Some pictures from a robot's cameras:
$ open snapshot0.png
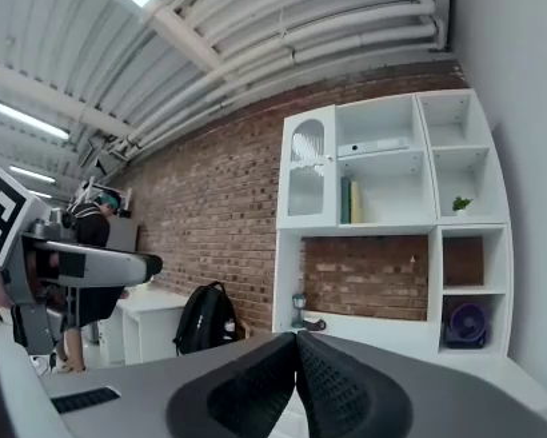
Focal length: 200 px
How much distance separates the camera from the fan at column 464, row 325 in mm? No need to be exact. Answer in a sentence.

Seen from the camera, the fan at column 464, row 325 lies at a depth of 539 millimeters.

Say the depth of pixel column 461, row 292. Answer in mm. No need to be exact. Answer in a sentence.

The estimated depth of pixel column 461, row 292 from the camera is 549 millimeters.

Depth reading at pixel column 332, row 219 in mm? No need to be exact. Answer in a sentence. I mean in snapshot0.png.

Pixel column 332, row 219 lies at roughly 869 millimeters from the camera.

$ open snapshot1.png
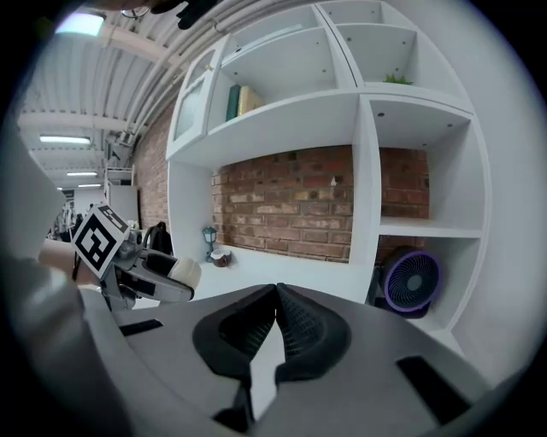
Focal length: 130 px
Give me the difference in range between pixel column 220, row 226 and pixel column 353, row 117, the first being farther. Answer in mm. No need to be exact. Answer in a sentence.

Pixel column 220, row 226 is more remote from the camera than pixel column 353, row 117 by 556 millimeters.

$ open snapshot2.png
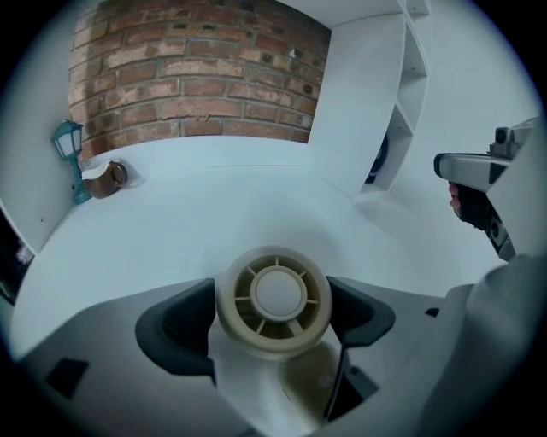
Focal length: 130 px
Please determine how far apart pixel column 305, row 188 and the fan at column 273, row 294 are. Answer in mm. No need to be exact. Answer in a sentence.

In the real scene, pixel column 305, row 188 and the fan at column 273, row 294 are separated by 273 millimeters, point to point.

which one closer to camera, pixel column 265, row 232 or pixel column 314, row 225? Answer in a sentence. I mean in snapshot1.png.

Of pixel column 265, row 232 and pixel column 314, row 225, the lower depth value goes to pixel column 314, row 225.

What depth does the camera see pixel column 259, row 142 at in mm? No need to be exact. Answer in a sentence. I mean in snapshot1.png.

The distance from the camera to pixel column 259, row 142 is 421 millimeters.

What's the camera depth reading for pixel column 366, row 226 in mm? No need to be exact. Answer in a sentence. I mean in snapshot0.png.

Measured from the camera, pixel column 366, row 226 is 797 millimeters away.

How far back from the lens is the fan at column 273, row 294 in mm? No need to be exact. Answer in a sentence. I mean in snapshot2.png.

The distance from the camera to the fan at column 273, row 294 is 84 millimeters.

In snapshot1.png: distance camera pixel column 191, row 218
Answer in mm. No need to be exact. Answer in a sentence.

Looking through the camera, pixel column 191, row 218 is about 601 millimeters away.

